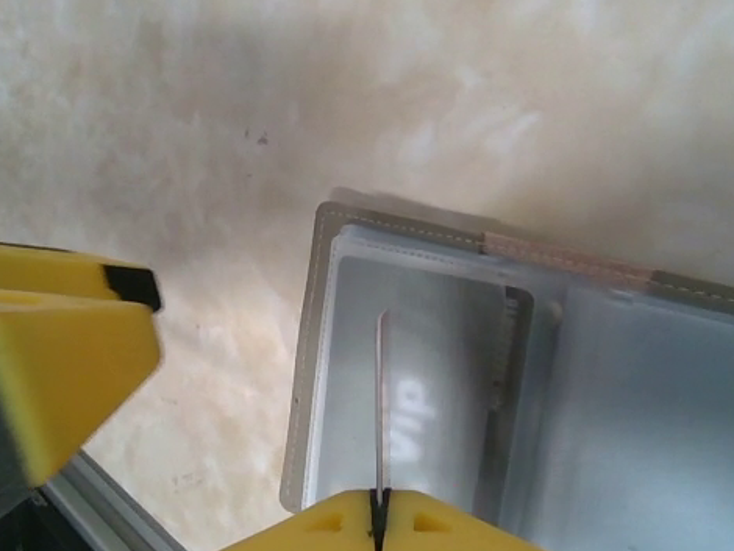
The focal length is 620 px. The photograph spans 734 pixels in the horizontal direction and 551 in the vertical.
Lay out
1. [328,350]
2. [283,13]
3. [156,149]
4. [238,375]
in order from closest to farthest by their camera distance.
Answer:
[328,350], [283,13], [238,375], [156,149]

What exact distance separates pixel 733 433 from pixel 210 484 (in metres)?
0.196

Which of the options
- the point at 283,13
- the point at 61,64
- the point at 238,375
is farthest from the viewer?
the point at 61,64

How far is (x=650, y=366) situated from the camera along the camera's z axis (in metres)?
0.129

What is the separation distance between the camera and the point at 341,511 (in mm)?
82

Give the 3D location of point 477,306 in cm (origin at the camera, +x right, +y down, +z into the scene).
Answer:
(2.7, 0.8, 14.9)

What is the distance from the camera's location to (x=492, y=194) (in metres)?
0.159

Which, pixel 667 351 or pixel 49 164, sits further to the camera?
pixel 49 164

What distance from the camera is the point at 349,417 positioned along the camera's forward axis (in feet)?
0.538

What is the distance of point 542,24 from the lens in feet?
0.489

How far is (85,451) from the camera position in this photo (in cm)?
32.7

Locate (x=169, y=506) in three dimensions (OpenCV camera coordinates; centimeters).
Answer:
(-8.7, 10.2, 26.9)

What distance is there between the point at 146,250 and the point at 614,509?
22.1 centimetres

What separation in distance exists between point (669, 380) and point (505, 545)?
0.072m

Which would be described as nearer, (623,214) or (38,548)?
(623,214)

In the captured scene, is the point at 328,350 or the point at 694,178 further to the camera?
the point at 328,350

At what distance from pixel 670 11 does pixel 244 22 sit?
0.150m

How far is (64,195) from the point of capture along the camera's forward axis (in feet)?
1.092

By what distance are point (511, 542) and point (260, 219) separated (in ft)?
0.551

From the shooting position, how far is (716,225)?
12.4 cm

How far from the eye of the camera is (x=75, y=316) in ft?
0.402

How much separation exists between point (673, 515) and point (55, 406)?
0.125 metres

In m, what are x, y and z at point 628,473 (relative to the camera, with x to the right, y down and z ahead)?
(0.057, 0.043, 0.130)
